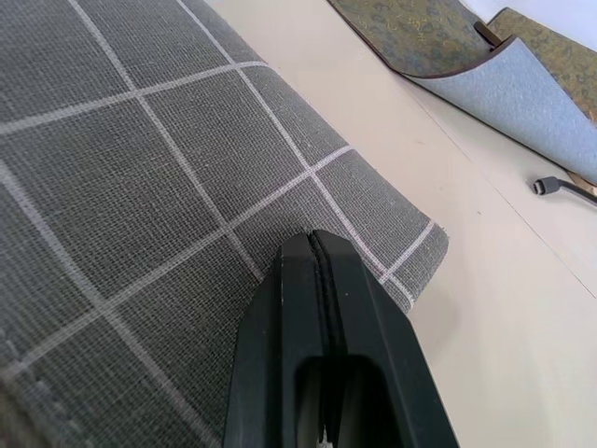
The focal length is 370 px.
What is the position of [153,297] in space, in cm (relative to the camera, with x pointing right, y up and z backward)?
(-3.0, -1.6, -7.7)

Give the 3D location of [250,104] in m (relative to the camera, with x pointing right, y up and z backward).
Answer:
(-0.013, 0.036, -0.112)

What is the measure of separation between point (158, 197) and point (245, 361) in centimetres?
4.7

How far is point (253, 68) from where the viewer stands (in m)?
0.120

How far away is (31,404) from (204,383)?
3.0 centimetres

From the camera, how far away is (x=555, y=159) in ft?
0.863

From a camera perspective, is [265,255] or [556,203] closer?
[265,255]

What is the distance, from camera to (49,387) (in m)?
0.065

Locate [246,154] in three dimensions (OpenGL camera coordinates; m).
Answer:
(-0.013, 0.019, -0.103)

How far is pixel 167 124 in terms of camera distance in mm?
96

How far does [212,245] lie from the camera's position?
3.48 inches

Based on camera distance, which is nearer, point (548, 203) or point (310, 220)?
point (310, 220)

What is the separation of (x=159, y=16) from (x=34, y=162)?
61 millimetres

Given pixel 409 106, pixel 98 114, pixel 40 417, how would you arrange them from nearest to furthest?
pixel 40 417 < pixel 98 114 < pixel 409 106

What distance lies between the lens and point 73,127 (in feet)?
0.277

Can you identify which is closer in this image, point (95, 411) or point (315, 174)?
point (95, 411)

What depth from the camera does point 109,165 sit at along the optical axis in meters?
0.085

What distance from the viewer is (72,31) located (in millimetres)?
94

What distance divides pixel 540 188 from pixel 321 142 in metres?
0.189

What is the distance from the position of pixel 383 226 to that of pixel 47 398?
9.3cm

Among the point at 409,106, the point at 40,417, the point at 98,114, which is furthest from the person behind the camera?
the point at 409,106

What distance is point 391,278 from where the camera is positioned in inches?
4.29

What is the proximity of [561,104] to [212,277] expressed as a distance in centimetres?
26.3
